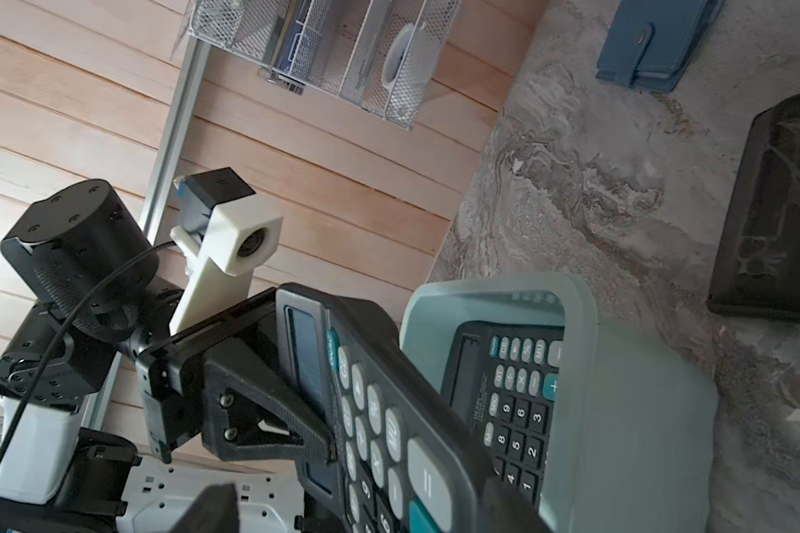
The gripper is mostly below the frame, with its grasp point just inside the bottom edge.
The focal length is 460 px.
sideways move to the calculator seen at (x=502, y=372) (centimetres): right by 11
the calculator seen at (x=502, y=372) ahead of fingertips along the gripper's pointing direction (centimetres): 22
